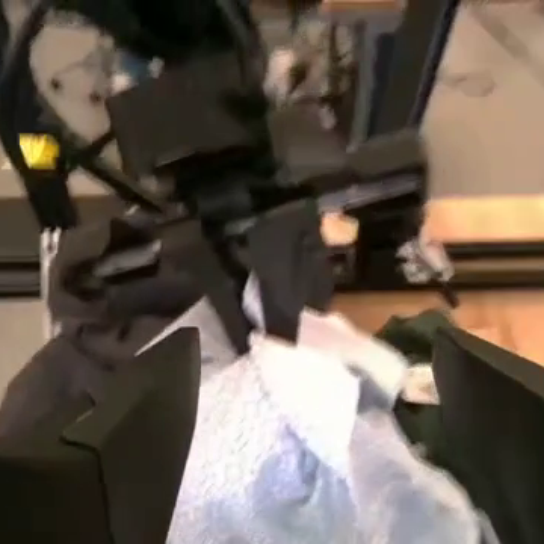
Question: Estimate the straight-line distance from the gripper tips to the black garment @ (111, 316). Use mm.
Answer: roughly 385 millimeters

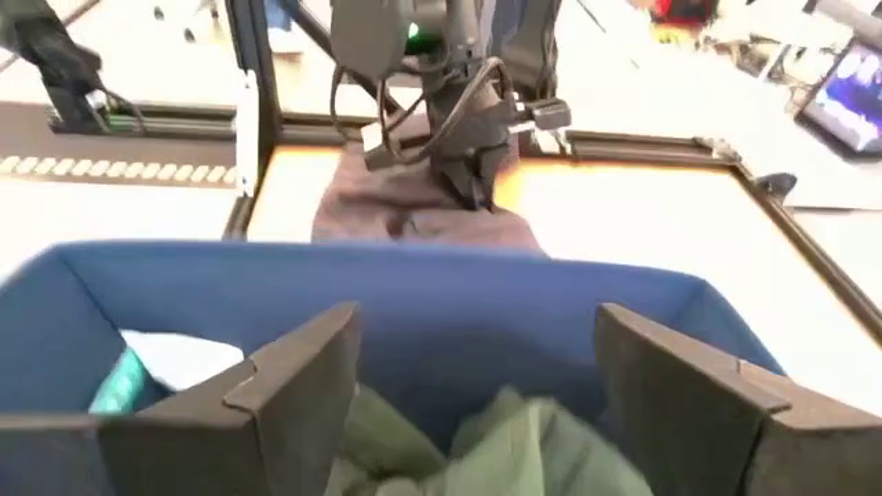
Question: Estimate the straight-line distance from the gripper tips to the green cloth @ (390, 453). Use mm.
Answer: roughly 113 millimeters

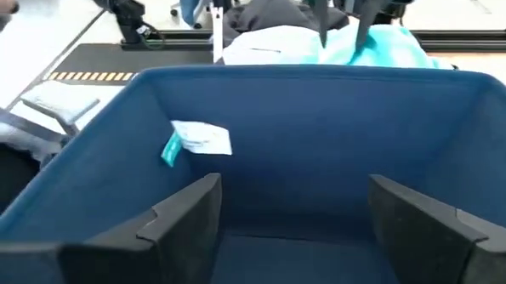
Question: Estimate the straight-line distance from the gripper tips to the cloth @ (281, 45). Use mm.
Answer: roughly 407 millimeters

